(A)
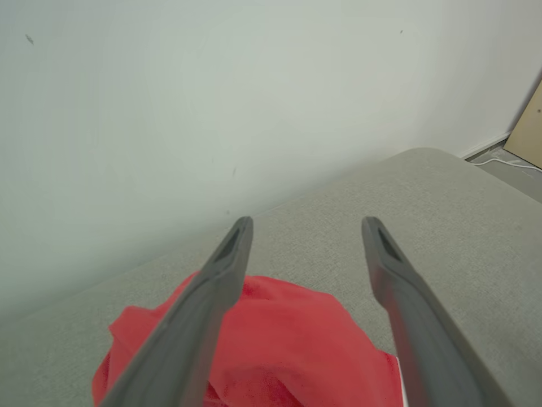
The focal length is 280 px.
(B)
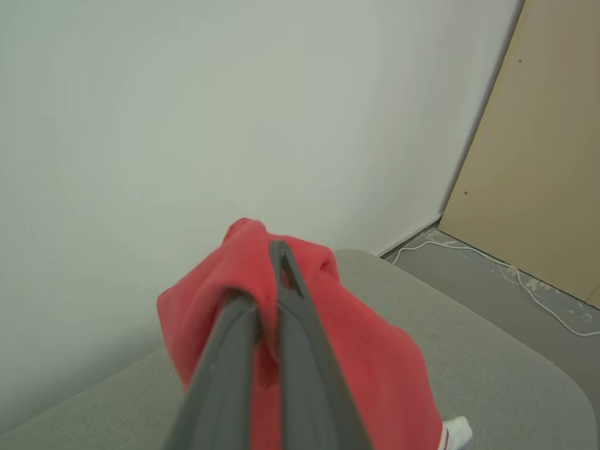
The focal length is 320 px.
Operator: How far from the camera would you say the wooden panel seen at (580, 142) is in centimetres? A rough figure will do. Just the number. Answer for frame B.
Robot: 98
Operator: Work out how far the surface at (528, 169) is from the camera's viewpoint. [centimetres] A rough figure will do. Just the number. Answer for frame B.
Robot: 111
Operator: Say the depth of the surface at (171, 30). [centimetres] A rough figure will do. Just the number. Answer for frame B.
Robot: 35
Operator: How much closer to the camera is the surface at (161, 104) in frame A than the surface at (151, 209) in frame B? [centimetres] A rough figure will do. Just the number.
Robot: 7
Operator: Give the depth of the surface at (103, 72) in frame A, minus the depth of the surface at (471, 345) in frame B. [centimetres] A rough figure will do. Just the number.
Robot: -21
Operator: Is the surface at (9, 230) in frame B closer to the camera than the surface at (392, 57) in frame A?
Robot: Yes.
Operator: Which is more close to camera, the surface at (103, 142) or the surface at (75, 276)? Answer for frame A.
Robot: surface at (103, 142)
